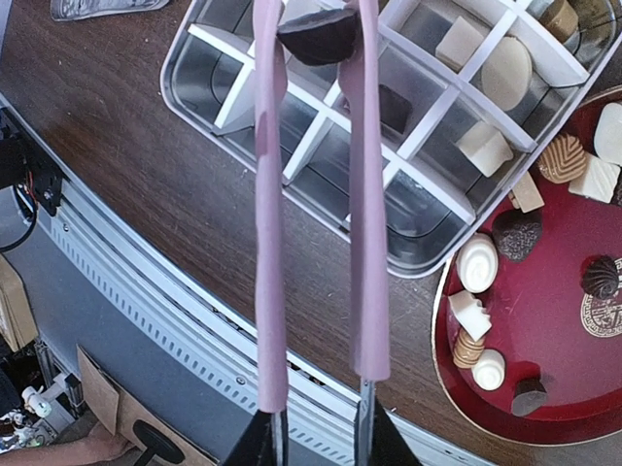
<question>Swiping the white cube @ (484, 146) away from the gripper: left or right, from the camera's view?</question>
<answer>Right.</answer>
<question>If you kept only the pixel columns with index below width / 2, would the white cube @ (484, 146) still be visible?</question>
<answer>No.</answer>
